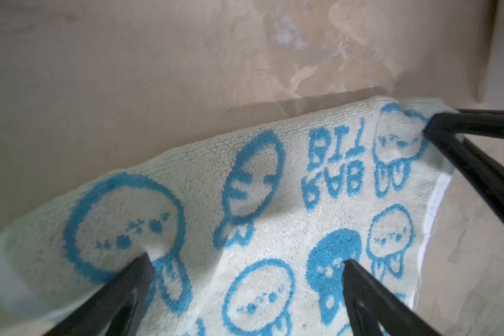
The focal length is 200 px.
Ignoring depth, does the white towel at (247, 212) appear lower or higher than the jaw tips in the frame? In the frame, the white towel at (247, 212) appears higher than the jaw tips.
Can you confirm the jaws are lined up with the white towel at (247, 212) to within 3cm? Yes.
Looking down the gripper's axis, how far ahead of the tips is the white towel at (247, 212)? It's 1.0in.
